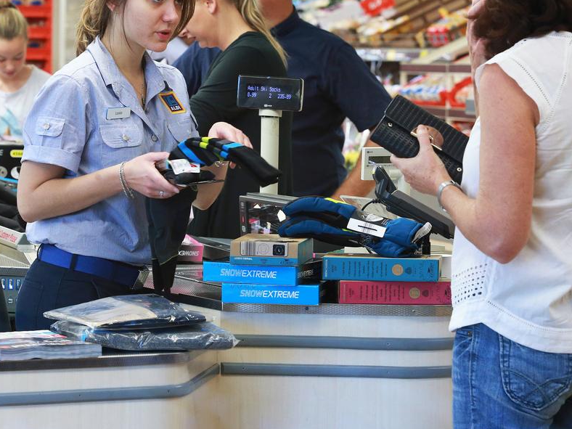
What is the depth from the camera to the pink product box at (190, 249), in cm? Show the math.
Edges: (189, 235), (189, 263)
Actual size across the line of sight ~ 8.3 cm
Size in pixels = 263 - 235 = 28 px
Focal length ~ 1780 px
Distance from the camera = focal length * actual size / size in pixels = 1780 * 8.3 / 28 = 527.6 cm
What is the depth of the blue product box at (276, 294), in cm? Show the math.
Edges: (221, 293), (320, 295)
Actual size across the line of sight ~ 24.3 cm
Size in pixels = sqrt((320 - 221)**2 + (295 - 293)**2) = 99 px
Distance from the camera = focal length * actual size / size in pixels = 1780 * 24.3 / 99 = 436.9 cm
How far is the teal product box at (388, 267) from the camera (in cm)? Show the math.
Edges: (322, 266), (440, 269)
Actual size across the line of sight ~ 28.9 cm
Size in pixels = sqrt((440 - 322)**2 + (269 - 266)**2) = 118 px
Distance from the camera = focal length * actual size / size in pixels = 1780 * 28.9 / 118 = 435.9 cm
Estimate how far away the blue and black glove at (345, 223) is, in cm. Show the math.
Edges: (281, 212), (429, 241)
Actual size across the line of sight ~ 37.7 cm
Size in pixels = sqrt((429 - 281)**2 + (241 - 212)**2) = 151 px
Distance from the camera = focal length * actual size / size in pixels = 1780 * 37.7 / 151 = 444.4 cm
